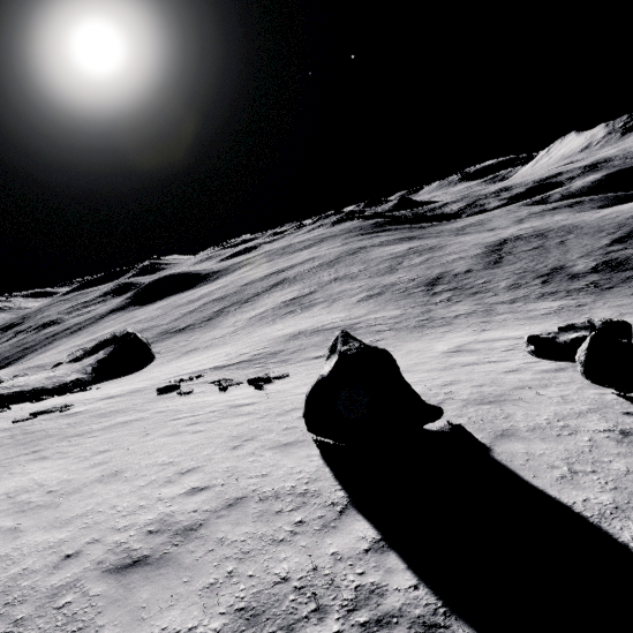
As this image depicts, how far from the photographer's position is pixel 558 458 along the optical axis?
699 cm

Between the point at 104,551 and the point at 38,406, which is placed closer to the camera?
the point at 104,551

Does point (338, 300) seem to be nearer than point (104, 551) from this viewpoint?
No

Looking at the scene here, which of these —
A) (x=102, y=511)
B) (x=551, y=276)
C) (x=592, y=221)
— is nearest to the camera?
(x=102, y=511)

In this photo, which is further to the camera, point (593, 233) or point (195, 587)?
point (593, 233)

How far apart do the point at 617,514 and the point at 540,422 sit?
3325 mm

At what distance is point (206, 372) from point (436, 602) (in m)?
22.4

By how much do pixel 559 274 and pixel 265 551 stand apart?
39576 mm

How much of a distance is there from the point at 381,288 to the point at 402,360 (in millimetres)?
29736

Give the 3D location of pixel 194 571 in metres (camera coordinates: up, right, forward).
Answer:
(-3.79, -1.82, 5.29)

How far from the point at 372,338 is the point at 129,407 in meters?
16.0

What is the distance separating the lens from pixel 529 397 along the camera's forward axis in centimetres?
1066

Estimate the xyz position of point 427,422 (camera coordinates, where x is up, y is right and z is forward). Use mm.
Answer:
(-2368, 2430, 8275)

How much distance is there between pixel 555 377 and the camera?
12.6 meters

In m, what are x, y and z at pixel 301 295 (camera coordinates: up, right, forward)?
(3.31, -2.63, 60.93)

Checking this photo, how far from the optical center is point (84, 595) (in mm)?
5085

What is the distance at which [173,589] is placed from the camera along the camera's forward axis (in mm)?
5003

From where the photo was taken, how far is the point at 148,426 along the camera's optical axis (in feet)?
41.6

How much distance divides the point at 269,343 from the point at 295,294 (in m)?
32.6

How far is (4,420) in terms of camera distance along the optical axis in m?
18.5

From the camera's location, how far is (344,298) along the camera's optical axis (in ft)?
160

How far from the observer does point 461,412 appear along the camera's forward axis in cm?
991

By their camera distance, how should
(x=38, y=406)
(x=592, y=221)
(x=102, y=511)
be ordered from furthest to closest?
(x=592, y=221) → (x=38, y=406) → (x=102, y=511)
